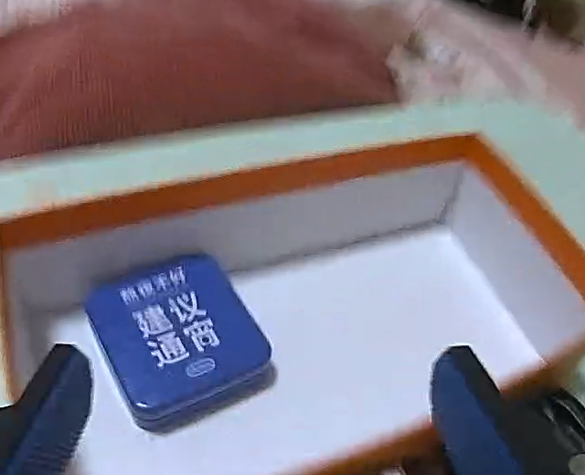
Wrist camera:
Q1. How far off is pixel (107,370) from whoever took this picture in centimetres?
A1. 23.2 cm or so.

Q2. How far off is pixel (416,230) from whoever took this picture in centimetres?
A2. 31.2 cm or so.

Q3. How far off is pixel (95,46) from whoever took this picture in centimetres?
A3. 36.0 cm or so.

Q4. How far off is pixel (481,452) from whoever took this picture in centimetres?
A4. 8.8 cm or so.

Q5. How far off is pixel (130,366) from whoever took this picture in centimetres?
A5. 21.5 cm or so.

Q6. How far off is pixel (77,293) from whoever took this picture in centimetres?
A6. 22.9 cm or so.

